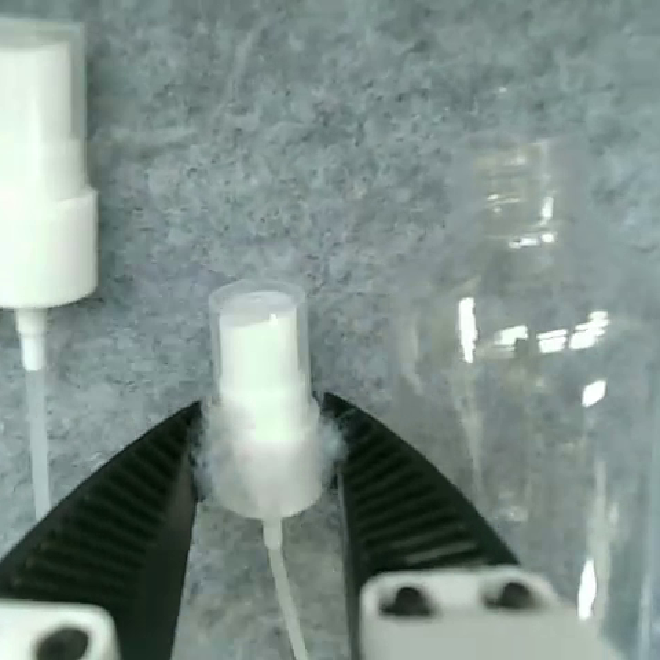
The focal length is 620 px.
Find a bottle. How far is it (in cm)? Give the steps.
Position in the image: (528, 347)
Edges: (396, 384), (654, 401)
Size in pixels = √((654 - 396)² + (401 - 384)²) = 259 px
Actual size ≈ 5.2 cm
Distance = focal length × actual size / size in pixels = 620 × 5.2 / 259 = 12.4 cm
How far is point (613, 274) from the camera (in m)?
0.116
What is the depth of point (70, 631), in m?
0.072
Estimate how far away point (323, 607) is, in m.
0.153
